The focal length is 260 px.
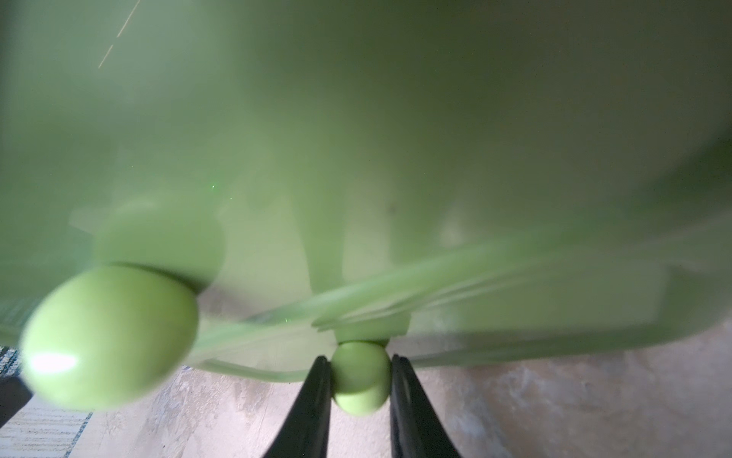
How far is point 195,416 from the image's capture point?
0.23 metres

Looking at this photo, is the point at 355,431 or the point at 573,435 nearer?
the point at 573,435

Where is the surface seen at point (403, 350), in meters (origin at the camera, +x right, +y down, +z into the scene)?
(0.016, 0.045, 0.101)

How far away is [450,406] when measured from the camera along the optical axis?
0.11 metres

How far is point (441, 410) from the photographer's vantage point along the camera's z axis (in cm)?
11.5

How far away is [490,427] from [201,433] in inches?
9.30

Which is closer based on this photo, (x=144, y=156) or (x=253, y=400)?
(x=144, y=156)

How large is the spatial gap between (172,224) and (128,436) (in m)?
0.41

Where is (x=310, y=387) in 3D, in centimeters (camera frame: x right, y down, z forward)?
(-1.5, 4.5, 7.8)

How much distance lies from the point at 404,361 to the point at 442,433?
0.03m

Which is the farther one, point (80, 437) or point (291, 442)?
point (80, 437)

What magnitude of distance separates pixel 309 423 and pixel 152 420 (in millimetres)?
338

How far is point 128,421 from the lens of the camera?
1.037 feet

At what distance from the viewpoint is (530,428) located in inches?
3.74

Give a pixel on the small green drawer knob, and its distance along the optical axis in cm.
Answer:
(361, 376), 8.7 cm

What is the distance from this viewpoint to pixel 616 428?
0.271 feet

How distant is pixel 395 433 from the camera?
89 millimetres

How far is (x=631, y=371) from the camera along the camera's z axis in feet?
0.28
